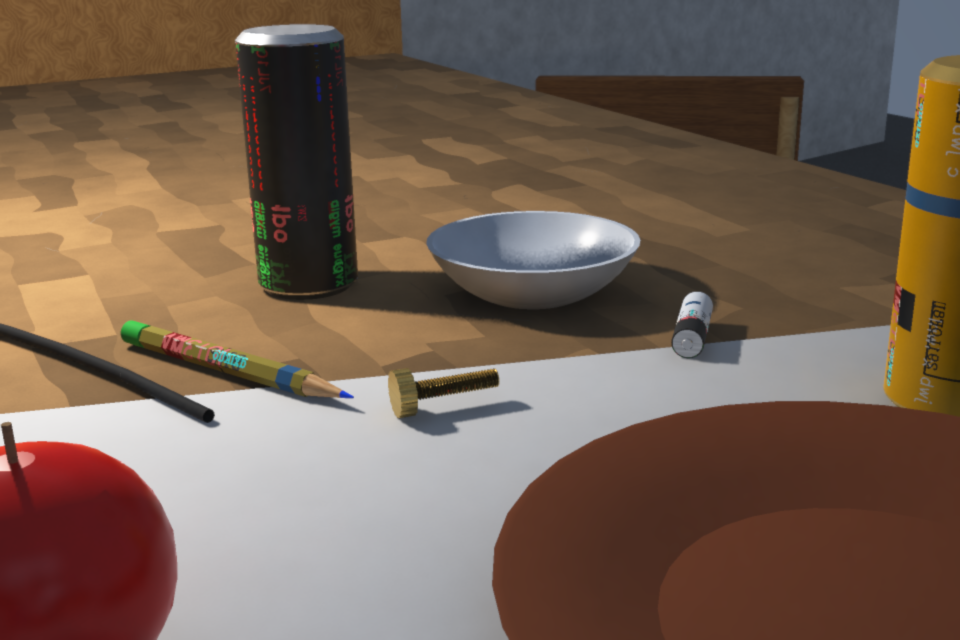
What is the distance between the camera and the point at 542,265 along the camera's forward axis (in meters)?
0.61

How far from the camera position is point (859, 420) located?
15.59 inches

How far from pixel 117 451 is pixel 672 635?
22.6 centimetres

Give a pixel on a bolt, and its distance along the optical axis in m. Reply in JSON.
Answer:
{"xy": [412, 390], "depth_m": 0.439}

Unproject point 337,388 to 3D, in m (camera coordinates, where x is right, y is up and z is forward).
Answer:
(-0.058, -0.028, 0.458)

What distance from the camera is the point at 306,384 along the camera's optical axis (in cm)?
46.3

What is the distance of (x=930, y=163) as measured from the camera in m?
0.41

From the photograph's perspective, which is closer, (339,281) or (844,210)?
(339,281)

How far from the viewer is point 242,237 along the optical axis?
27.37 inches

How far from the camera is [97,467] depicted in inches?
11.17

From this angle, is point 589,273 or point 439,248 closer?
point 589,273

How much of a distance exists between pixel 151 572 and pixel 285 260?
12.23 inches

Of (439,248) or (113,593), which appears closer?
(113,593)

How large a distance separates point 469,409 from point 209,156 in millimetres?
536

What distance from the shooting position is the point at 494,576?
1.003 ft

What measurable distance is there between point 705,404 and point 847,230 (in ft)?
0.92

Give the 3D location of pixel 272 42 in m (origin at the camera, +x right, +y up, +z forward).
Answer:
(-0.099, 0.132, 0.537)

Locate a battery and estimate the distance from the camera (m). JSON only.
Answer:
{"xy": [692, 325], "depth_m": 0.498}

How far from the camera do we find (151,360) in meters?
0.51
